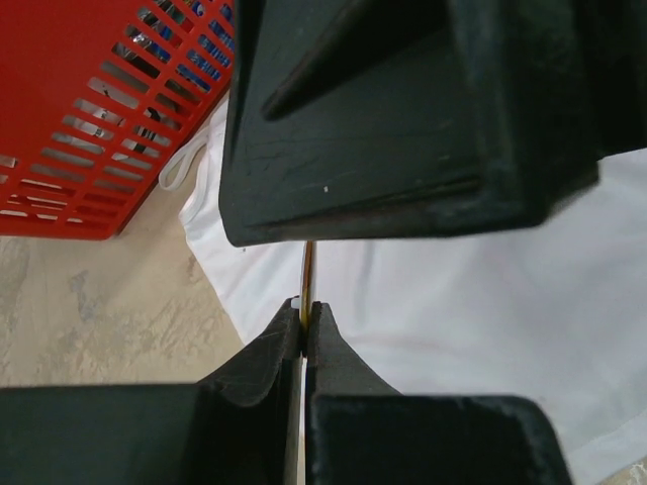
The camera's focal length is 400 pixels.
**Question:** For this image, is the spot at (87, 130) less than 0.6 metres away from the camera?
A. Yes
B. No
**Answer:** A

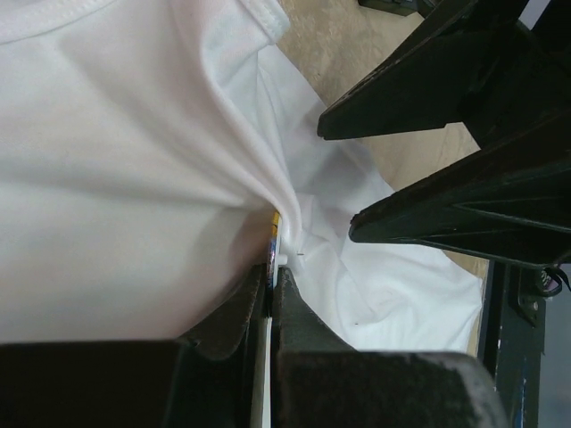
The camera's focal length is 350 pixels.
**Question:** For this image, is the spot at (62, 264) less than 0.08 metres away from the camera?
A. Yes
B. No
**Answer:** B

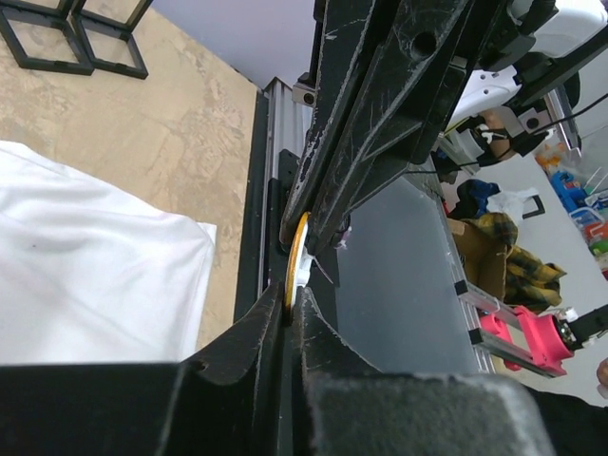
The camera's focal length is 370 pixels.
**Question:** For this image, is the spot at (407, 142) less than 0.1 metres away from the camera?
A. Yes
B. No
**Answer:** B

